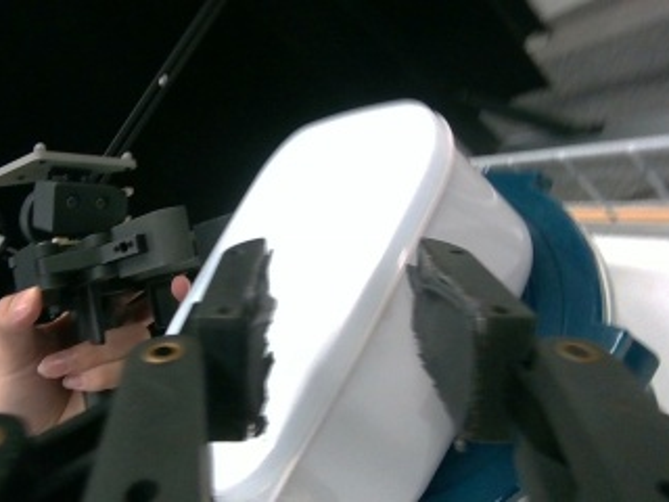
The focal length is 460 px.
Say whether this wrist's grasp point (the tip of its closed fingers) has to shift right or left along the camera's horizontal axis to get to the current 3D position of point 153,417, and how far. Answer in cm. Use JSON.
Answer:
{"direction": "left", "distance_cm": 2.6}

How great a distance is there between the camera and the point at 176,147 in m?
1.073

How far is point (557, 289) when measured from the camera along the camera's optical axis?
139 millimetres

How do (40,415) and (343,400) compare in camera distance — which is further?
(40,415)

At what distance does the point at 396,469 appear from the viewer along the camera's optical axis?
0.132 m

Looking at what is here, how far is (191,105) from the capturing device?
107.7 cm

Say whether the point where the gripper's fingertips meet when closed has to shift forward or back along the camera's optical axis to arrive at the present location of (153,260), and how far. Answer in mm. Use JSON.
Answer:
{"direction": "forward", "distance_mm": 75}

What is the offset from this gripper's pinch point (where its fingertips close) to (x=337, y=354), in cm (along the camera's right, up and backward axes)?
(-0.1, -1.8, -0.4)

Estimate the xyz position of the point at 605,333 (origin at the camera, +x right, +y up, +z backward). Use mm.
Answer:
(71, -22, -123)

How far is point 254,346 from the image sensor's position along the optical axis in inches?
3.29

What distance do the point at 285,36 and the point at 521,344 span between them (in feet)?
4.035

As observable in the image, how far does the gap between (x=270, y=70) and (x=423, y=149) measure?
112.2cm

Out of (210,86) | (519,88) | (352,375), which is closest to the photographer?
(352,375)

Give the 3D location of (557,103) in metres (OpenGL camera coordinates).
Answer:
(0.641, 0.426, -1.353)

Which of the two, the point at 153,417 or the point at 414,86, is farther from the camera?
the point at 414,86

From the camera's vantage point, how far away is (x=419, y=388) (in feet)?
0.426

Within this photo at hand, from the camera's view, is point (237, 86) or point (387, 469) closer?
point (387, 469)

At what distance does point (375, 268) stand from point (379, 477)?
64 millimetres

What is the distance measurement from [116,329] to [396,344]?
0.640 feet

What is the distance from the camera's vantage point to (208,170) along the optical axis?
43.92 inches

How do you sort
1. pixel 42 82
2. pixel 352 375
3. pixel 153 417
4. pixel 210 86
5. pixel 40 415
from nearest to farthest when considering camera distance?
pixel 153 417 < pixel 352 375 < pixel 40 415 < pixel 42 82 < pixel 210 86

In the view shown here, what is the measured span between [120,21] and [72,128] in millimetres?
267

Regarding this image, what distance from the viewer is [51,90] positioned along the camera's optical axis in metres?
0.954

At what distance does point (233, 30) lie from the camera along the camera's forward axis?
3.596ft

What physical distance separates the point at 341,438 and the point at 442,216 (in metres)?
0.069

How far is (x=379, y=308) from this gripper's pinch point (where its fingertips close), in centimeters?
1.3

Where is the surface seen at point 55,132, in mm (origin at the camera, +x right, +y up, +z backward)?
(-623, 264, -967)
